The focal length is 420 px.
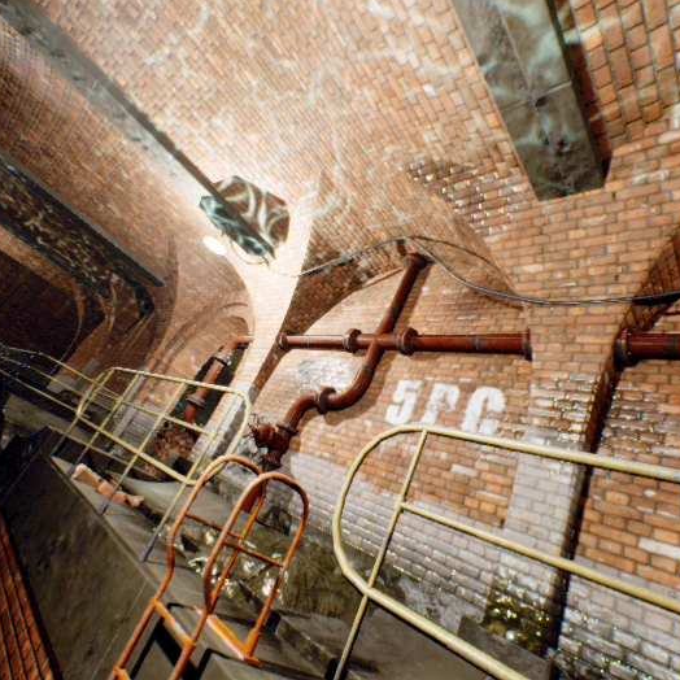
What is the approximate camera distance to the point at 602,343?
3829 millimetres

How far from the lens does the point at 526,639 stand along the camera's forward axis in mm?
3064

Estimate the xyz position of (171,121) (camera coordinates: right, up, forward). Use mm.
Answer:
(-2394, 3108, 5689)

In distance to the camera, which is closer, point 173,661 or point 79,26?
point 173,661

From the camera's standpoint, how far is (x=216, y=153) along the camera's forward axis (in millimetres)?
5970

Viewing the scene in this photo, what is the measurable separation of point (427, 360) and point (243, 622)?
3.56 meters

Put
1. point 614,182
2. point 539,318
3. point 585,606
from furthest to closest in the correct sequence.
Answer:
point 539,318 > point 614,182 > point 585,606

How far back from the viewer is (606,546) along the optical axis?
10.7 feet

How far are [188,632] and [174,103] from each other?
5.96 meters

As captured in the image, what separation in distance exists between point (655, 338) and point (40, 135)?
10.4m

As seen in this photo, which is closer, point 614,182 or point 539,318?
point 614,182

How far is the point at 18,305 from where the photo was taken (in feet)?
53.8

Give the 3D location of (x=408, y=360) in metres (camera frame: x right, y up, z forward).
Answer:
(0.89, -0.26, 5.56)

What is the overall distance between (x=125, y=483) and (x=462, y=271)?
5.32m

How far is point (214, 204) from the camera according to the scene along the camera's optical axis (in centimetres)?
664

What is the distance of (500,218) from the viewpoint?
4.54 meters

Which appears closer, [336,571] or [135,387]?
[336,571]

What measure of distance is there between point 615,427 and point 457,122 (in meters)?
3.17

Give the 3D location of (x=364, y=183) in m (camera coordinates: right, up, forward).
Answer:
(0.31, 2.14, 5.61)

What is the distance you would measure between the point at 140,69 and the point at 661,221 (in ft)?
19.9

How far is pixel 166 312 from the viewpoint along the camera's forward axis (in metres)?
11.1

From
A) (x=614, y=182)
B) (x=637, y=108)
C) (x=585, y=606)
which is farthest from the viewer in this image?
(x=614, y=182)

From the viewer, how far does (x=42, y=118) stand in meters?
7.41
